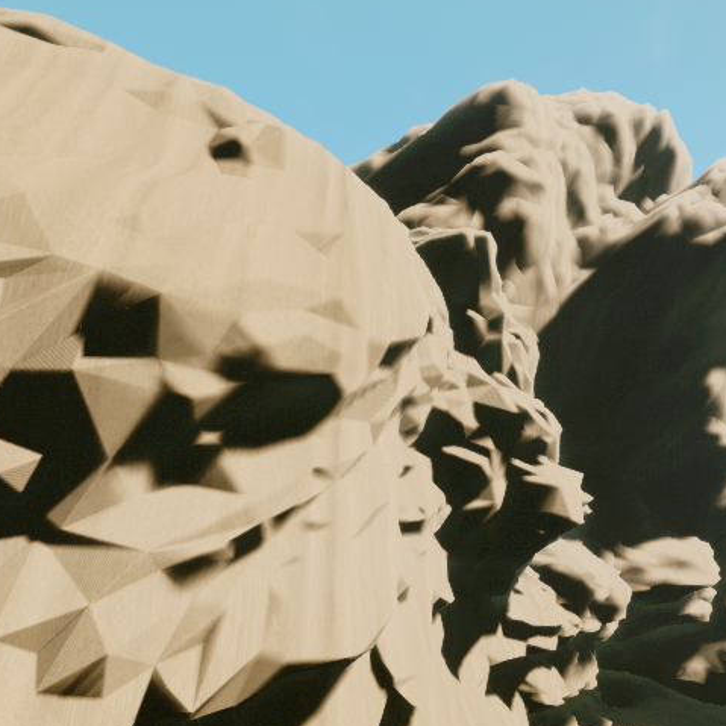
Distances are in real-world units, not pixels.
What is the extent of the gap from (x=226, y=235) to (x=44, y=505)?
380 cm

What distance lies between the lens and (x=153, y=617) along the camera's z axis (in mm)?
5087

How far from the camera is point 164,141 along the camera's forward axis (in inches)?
328

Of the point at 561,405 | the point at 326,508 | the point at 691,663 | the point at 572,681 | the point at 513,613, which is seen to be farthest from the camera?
the point at 691,663

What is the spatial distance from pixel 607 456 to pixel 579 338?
26.0ft

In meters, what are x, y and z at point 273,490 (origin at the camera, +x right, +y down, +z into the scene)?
(-1.17, 1.65, 6.21)

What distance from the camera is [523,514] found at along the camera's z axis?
563 inches

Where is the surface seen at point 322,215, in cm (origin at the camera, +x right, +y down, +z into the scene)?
(-72, -255, 844)

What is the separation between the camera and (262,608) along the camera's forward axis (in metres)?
5.84

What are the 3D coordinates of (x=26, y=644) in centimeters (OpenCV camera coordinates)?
(-322, 270, 446)

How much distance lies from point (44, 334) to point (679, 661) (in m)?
40.0

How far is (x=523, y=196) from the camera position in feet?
76.5

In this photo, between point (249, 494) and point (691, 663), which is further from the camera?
point (691, 663)

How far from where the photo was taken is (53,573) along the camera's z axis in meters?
4.80

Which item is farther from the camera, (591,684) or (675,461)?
(675,461)

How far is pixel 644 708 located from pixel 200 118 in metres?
44.0

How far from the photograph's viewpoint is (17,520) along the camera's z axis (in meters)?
4.90

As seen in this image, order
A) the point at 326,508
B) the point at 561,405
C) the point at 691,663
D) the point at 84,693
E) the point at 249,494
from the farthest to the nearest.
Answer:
the point at 691,663, the point at 561,405, the point at 326,508, the point at 249,494, the point at 84,693

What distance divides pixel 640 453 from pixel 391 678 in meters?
26.8

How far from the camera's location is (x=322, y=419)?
7178mm

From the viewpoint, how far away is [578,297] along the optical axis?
26.3 metres

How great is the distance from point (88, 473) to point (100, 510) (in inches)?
17.5

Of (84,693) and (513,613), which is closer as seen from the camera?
(84,693)
